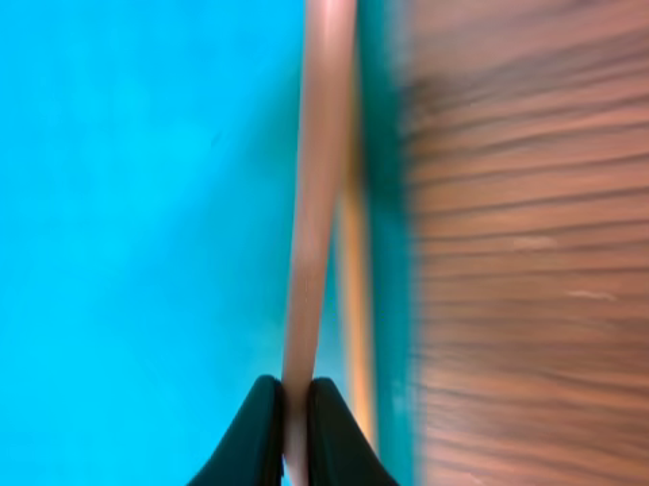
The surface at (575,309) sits 14.7 centimetres from the camera.
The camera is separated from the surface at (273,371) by 16.6 centimetres.
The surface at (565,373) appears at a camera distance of 15.3 centimetres.
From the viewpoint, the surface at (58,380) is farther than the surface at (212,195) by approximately 3.3 centimetres.
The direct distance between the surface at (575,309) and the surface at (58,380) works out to 20.3 centimetres.
